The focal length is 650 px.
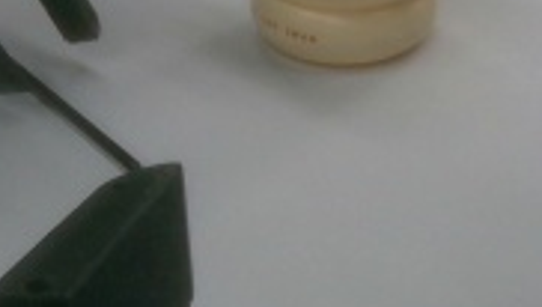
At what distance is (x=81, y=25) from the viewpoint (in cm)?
33.9

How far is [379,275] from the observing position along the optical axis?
0.748ft

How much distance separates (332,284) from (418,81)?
137mm

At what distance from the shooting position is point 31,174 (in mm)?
289

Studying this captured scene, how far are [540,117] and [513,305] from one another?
11.5cm

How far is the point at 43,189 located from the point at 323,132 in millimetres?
119

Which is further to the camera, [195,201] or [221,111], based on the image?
[221,111]

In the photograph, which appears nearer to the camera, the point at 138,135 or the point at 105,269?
the point at 105,269

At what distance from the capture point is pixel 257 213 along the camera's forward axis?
0.259 m

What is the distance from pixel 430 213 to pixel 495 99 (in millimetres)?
89

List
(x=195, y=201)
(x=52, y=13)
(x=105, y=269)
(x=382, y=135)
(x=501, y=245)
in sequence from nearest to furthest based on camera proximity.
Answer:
1. (x=105, y=269)
2. (x=501, y=245)
3. (x=195, y=201)
4. (x=382, y=135)
5. (x=52, y=13)

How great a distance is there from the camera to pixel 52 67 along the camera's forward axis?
35.4cm

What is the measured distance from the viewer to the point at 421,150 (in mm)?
280

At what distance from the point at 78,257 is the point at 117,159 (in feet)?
0.725

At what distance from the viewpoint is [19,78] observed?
0.313 meters

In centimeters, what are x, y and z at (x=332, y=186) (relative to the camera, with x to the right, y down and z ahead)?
(2.6, 1.4, 26.8)

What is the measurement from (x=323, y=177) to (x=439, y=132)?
0.060 metres

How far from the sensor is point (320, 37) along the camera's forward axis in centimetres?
32.2

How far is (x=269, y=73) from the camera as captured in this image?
33.7 cm

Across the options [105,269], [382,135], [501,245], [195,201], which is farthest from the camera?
[382,135]

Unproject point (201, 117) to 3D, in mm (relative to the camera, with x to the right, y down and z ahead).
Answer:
(-31, -17, 312)

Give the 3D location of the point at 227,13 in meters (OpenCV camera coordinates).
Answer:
(-0.024, -0.083, 0.391)

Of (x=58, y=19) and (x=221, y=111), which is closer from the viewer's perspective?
(x=221, y=111)
